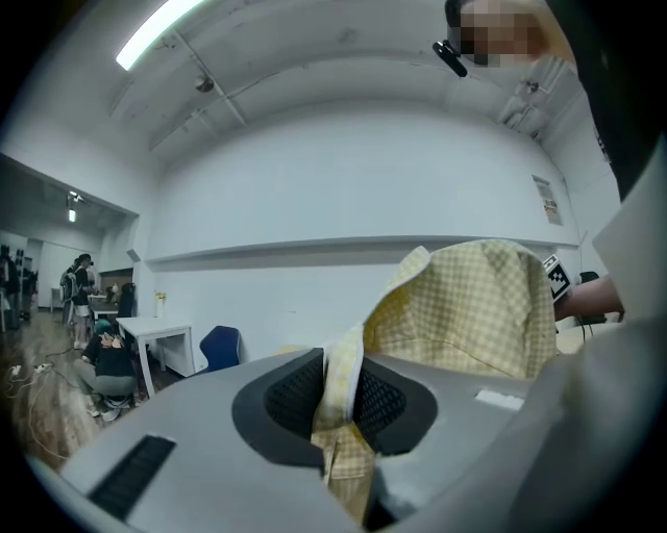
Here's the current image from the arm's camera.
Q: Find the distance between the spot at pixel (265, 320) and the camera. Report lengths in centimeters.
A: around 117.8 cm
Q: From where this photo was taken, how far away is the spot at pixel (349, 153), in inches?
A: around 42.6 in
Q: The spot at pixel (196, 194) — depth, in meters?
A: around 1.327 m
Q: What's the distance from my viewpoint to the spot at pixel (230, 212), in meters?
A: around 1.197 m
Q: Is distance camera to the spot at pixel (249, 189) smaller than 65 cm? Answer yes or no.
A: no
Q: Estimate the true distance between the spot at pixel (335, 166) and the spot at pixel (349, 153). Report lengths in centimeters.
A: around 16.8 cm
